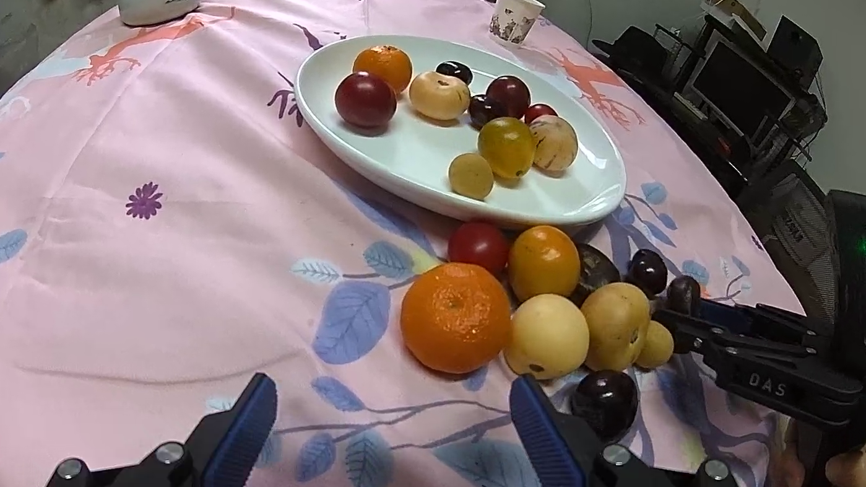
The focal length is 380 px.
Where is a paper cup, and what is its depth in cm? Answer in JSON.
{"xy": [517, 10], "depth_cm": 41.5}
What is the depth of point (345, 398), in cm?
14.2
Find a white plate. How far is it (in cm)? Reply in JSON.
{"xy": [410, 156], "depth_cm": 23.8}
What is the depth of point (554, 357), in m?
0.149
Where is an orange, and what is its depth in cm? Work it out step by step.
Location: (455, 321)
Edge pixels: (450, 263), (460, 374)
Apparent size = √((460 - 450)² + (374 - 263)²) = 111 px
Real size ≈ 4.4 cm
Distance = focal length × real size / apparent size = 380 × 4.4 / 111 = 15.1 cm
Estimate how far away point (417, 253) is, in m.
0.188
